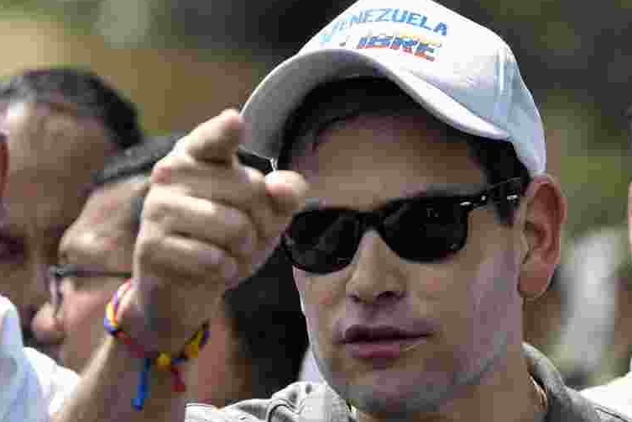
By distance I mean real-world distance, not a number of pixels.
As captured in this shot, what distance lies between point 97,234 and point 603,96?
1085cm

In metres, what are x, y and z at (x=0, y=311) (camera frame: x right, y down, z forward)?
(-0.66, 0.21, 6.70)

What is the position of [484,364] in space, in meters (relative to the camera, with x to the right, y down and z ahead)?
(0.28, 0.25, 5.32)

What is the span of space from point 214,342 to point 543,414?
2923 mm

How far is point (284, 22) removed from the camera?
19.5 metres

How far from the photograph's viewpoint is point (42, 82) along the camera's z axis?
10666mm

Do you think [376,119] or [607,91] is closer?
[376,119]

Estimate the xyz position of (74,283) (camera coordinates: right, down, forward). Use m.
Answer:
(-0.66, 0.20, 8.81)

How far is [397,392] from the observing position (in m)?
5.09

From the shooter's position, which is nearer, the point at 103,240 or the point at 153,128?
the point at 103,240

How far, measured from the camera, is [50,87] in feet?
34.7

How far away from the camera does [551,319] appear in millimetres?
11243

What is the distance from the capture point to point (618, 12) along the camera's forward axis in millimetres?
19300

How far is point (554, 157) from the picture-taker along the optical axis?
1912 centimetres

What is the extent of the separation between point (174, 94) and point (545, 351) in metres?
5.85

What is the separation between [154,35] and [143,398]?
1552 cm

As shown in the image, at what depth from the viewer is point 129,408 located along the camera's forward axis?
4.03m

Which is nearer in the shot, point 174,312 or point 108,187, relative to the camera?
point 174,312

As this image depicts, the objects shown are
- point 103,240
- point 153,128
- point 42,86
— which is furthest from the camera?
point 153,128

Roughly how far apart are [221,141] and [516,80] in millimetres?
1852

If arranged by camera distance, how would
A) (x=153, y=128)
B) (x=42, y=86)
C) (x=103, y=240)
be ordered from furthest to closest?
(x=153, y=128) → (x=42, y=86) → (x=103, y=240)

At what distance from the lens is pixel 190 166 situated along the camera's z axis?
12.5 feet

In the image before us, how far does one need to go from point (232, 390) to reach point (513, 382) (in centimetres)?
286
